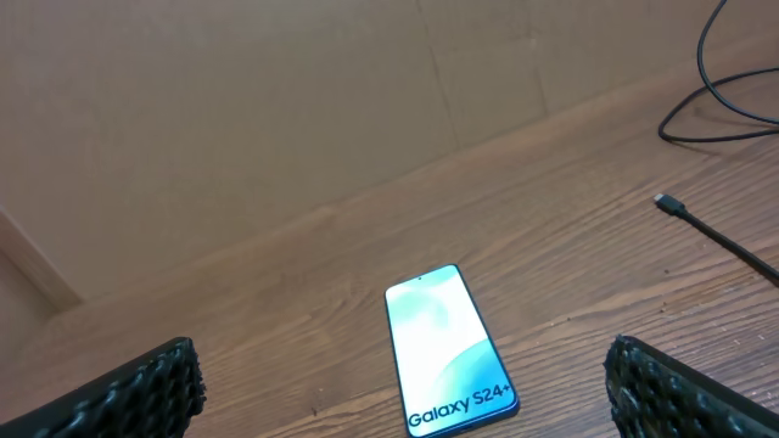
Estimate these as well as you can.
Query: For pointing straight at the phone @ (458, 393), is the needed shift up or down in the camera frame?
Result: Down.
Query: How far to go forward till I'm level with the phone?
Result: 114 millimetres.
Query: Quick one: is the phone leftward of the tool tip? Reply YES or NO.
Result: NO.
